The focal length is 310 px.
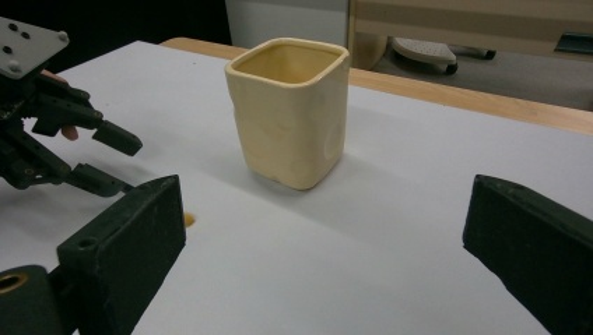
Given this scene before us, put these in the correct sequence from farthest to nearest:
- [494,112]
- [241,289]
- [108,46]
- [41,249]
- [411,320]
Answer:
[108,46] > [494,112] > [41,249] > [241,289] > [411,320]

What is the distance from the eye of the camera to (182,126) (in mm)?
378

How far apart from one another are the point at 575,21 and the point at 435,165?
119.5cm

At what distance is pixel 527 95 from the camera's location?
59.13 inches

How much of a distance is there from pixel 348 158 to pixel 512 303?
17.5 cm

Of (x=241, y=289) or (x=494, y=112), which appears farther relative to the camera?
(x=494, y=112)

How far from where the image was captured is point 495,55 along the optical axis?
1848 millimetres

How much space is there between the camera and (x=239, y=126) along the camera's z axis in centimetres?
26.2

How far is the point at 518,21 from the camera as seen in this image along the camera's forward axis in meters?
1.111

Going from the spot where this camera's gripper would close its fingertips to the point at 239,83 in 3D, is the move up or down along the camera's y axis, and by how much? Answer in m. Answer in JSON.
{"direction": "up", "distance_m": 0.070}

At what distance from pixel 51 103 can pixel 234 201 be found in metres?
0.173

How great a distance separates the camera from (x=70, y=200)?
0.291 metres

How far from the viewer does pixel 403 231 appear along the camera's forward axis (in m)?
0.242

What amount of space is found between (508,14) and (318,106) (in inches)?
50.69

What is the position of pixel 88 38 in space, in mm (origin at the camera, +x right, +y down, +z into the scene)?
(-870, -543, 1267)

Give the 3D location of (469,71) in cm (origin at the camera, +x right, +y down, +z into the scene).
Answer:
(98.5, -54.3, 171.6)

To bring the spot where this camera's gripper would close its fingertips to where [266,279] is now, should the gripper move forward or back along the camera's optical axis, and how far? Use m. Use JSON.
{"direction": "forward", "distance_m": 0.105}

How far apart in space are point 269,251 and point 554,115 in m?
0.391

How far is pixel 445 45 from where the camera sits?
68.81 inches

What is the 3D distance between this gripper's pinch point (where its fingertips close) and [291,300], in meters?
0.126

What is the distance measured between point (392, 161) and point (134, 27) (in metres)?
1.537

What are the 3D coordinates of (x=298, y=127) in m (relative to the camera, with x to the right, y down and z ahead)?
(0.002, -0.030, 0.228)

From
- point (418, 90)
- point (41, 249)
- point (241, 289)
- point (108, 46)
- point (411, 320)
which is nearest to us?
point (411, 320)

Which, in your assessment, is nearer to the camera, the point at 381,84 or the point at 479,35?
the point at 381,84

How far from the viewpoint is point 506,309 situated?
192 mm

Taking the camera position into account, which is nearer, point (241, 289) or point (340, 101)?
point (241, 289)

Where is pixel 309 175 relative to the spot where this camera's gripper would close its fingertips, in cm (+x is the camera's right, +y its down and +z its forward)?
(0.3, 0.0, 15.2)
